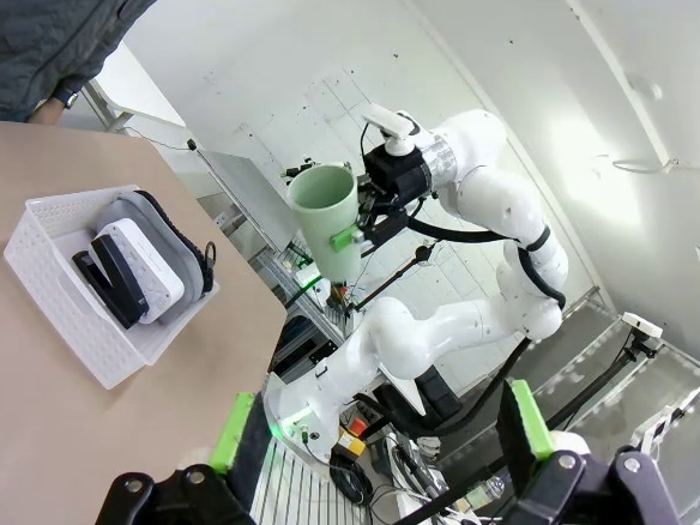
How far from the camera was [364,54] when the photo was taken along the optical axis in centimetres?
353.4

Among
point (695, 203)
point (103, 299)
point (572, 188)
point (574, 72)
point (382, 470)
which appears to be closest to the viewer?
point (103, 299)

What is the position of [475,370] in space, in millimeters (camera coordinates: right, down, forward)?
(1133, 977, 3713)

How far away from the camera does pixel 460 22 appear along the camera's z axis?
3004 mm

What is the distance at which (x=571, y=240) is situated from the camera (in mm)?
3574

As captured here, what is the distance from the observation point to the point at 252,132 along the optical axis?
12.042ft

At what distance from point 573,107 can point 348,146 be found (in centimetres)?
190.5

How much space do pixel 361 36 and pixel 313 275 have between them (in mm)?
2533

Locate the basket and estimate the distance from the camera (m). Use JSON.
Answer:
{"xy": [56, 295], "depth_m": 0.368}

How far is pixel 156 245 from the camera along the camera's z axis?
0.560 m

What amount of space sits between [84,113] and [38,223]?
1220 millimetres

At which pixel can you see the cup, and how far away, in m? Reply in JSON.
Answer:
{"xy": [327, 216], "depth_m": 0.487}

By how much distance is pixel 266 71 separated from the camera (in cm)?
356.5

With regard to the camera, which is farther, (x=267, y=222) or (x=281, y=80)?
(x=281, y=80)

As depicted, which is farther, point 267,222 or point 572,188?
point 572,188

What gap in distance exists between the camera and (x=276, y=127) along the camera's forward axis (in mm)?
3664

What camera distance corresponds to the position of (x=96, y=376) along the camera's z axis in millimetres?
392

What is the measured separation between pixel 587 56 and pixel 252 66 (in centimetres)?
275.5

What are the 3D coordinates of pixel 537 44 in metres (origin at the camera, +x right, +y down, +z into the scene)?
(1.212, -1.434, 2.401)
